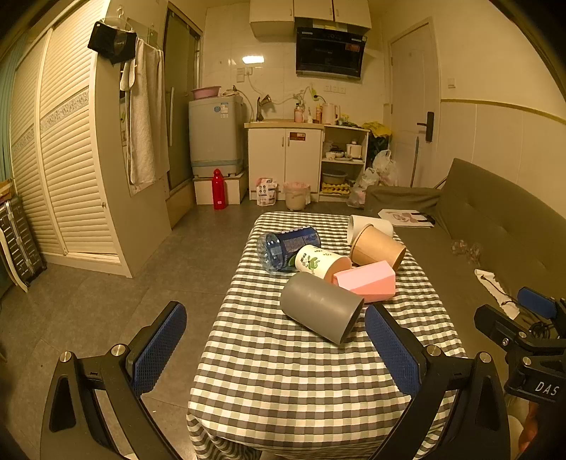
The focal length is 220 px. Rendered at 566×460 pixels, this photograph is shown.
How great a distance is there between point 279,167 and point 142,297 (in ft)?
5.36

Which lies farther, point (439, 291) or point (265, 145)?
point (265, 145)

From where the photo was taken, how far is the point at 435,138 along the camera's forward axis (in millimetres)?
1178

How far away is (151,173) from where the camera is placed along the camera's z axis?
114.1cm

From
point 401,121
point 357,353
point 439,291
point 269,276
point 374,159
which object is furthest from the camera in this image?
point 374,159

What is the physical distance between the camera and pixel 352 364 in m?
0.23

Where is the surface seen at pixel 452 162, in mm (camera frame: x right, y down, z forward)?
(1123, -499, 957)

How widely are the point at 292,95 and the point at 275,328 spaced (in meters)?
2.40

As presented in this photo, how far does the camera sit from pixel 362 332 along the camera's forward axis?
0.908 ft

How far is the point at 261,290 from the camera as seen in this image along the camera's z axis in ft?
1.18

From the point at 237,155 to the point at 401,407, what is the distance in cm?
207.8

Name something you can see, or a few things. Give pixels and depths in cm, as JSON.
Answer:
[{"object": "blue-labelled plastic bottle", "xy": [285, 246], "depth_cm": 37.5}, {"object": "grey cup", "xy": [320, 306], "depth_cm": 25.2}, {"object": "checkered table", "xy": [283, 382], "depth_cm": 21.4}, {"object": "pink faceted cup", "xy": [366, 281], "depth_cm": 29.9}, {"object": "brown paper cup", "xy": [377, 246], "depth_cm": 35.8}, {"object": "washing machine", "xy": [216, 136], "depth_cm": 177.0}]

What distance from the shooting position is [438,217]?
1081mm

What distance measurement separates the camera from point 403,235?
948 millimetres

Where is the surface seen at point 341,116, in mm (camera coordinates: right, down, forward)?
(732, -1362, 2007)

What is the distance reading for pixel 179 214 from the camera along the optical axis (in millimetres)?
1791

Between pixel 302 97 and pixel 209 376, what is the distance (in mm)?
2485

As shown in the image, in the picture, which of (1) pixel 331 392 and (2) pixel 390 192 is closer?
(1) pixel 331 392
